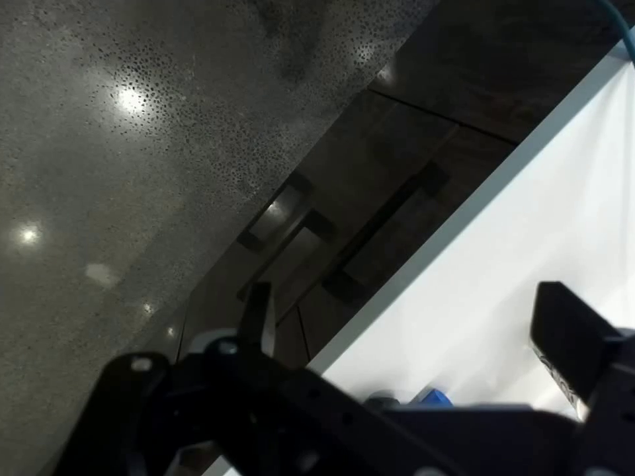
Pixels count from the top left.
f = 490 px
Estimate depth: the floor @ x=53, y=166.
It's about 125 centimetres away.

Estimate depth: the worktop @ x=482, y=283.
It's about 55 centimetres away.

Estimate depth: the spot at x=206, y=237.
It's about 139 centimetres away.

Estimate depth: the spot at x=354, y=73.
It's about 128 centimetres away.

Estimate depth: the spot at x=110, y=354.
It's about 149 centimetres away.

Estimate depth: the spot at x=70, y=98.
It's about 120 centimetres away.

